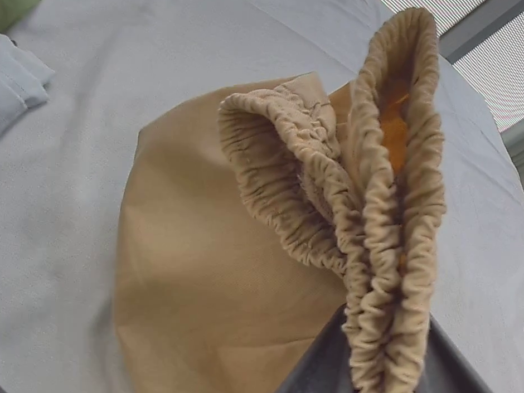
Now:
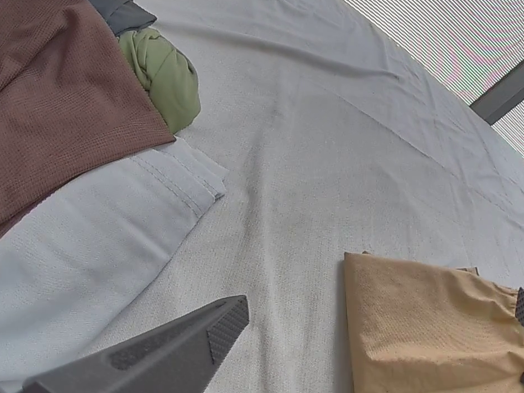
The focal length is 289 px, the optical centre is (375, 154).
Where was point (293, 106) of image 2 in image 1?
[173, 5]
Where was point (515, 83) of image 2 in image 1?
[478, 22]
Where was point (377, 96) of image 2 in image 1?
[303, 10]
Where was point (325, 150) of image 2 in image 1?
[206, 56]
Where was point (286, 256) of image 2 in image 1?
[113, 183]
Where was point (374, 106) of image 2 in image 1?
[296, 19]
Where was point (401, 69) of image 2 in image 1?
out of view
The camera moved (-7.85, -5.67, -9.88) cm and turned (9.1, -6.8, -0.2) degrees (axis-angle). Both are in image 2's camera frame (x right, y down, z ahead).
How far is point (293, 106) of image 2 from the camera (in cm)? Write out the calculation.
In image 1: (173, 5)
Lens distortion: too large to triangulate
Depth by eye ≈ 42.5 cm
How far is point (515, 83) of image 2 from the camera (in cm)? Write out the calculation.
In image 1: (478, 22)
Lens distortion: too large to triangulate
Depth by eye ≈ 135.2 cm
